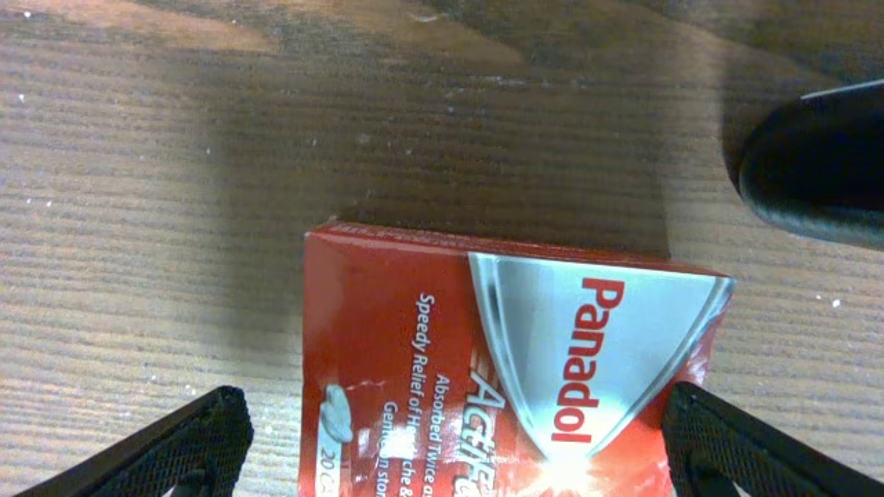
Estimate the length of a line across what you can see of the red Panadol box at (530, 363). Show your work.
True span ≈ 8.4 cm
Endpoints: (305, 358), (706, 368)
Span in pixels = sqrt((706 - 305)^2 + (368 - 358)^2) = 401 px
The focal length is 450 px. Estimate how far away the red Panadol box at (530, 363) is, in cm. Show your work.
Distance = focal length * true span / span in pixels = 450 * 8.4 / 401 = 9.4 cm
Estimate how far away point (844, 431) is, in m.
0.129
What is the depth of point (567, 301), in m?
0.091
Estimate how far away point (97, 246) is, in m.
0.125
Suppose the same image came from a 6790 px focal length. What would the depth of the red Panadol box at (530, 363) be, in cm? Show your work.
Distance = focal length * true span / span in pixels = 6790 * 8.4 / 401 = 142.2 cm
